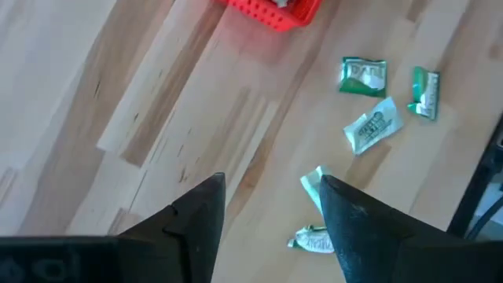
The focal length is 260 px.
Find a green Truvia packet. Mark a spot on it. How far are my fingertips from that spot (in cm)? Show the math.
Where the fingertips would meet: at (277, 188), depth ≈ 11.0 cm
Green Truvia packet: at (364, 71), depth ≈ 25.3 cm
Forward = object depth - fingertip depth = 25.3 - 11.0 = 14.3 cm
Right of the fingertips ≈ 10.1 cm
Down from the fingertips ≈ -9.1 cm
Distance = sqrt(forward^2 + right^2 + down^2) = sqrt(14.3^2 + 10.1^2 + (-9.1)^2) = 19.7 cm
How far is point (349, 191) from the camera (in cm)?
8.9
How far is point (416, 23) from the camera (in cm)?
26.4
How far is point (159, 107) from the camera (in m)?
0.234
